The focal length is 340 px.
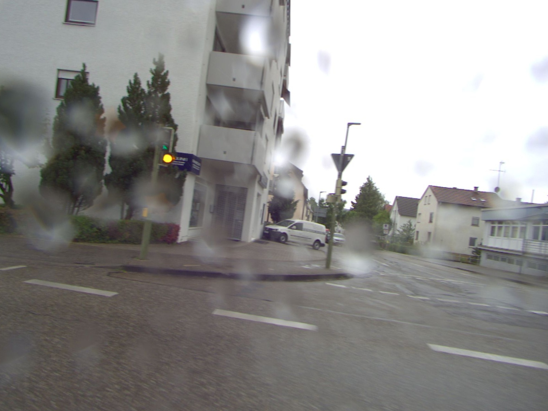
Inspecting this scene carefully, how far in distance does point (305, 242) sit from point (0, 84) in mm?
18025

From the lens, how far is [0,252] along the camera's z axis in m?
6.65

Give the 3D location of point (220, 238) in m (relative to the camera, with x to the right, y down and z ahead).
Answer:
(-2.62, 1.51, 16.15)

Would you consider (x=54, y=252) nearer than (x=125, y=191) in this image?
Yes

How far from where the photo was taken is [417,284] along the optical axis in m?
11.6

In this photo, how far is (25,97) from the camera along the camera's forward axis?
12.5m

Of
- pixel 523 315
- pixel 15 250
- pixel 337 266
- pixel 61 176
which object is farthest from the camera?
pixel 337 266

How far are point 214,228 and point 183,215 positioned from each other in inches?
171

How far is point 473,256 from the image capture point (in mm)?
45475

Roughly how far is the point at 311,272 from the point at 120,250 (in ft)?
17.3

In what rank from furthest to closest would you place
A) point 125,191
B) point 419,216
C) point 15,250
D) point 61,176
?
point 419,216 → point 125,191 → point 61,176 → point 15,250

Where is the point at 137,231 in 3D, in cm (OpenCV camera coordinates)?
(-404, 74, 984)

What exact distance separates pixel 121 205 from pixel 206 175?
4.84 m

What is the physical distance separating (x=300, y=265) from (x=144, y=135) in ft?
20.7

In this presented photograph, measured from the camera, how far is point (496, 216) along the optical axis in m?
33.7

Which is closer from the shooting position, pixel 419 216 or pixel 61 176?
pixel 61 176

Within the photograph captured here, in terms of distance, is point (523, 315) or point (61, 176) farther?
point (61, 176)

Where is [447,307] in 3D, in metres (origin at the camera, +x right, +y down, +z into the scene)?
(4.02, 2.27, 7.93)

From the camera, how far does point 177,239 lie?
1182 centimetres

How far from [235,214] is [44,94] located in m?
9.04

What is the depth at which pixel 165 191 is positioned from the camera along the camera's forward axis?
33.7 feet

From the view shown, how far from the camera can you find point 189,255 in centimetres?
938

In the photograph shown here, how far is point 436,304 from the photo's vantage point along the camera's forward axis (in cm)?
807
